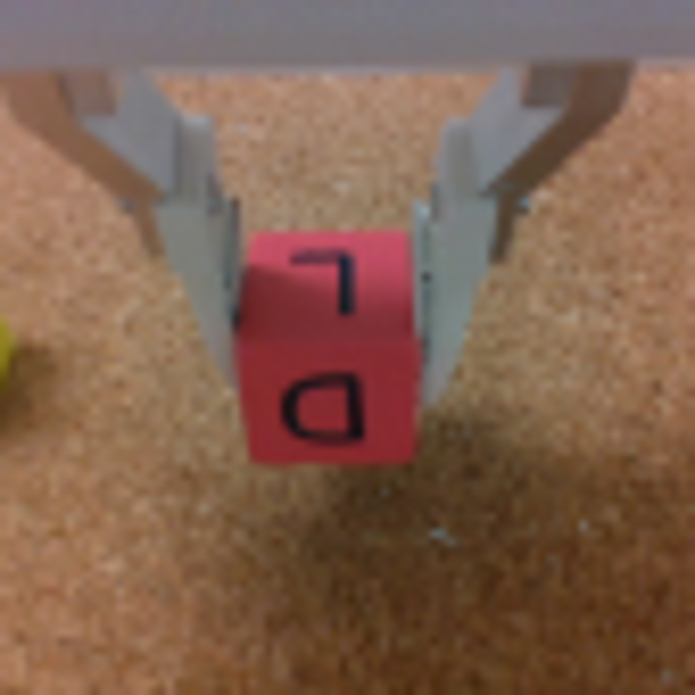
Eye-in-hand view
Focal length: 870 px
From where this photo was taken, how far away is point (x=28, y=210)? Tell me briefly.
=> Close to 11.8 inches.
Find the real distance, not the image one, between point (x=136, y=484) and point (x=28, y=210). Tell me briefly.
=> That's roughly 5.1 inches.
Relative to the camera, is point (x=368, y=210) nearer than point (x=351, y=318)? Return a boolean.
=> false
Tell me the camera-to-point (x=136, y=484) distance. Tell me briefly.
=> About 8.5 inches from the camera.
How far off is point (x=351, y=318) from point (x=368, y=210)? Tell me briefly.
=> 3.7 inches
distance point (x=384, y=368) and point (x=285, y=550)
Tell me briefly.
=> My estimate is 1.9 inches.
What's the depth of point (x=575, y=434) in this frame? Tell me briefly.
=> It's about 8.4 inches away.
